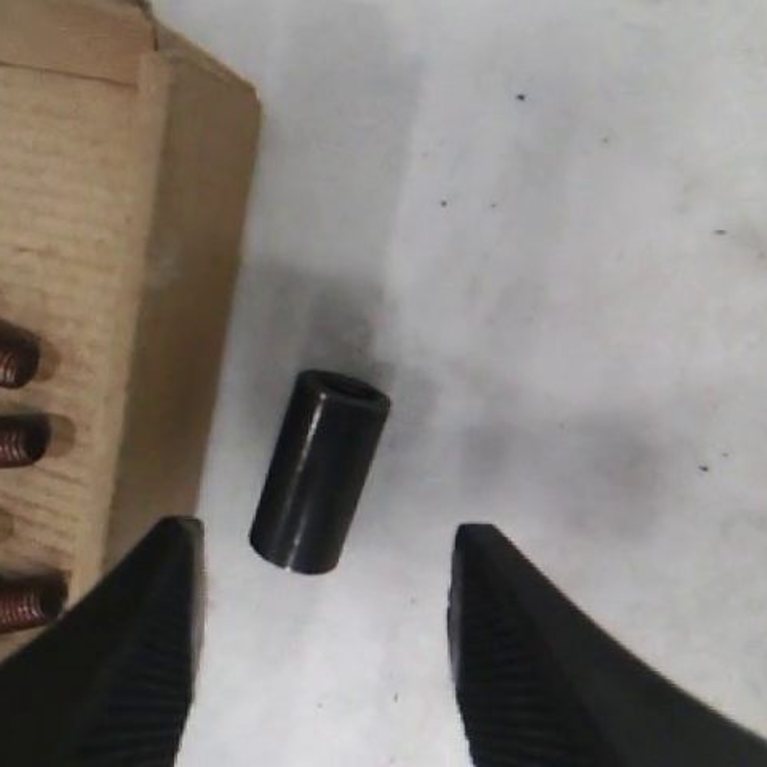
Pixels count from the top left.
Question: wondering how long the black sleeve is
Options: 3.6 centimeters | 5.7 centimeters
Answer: 3.6 centimeters

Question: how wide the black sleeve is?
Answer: 1.7 centimeters

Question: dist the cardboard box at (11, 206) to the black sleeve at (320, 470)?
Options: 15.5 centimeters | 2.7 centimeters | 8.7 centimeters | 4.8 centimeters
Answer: 8.7 centimeters

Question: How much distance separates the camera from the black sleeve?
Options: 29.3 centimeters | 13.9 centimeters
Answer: 13.9 centimeters

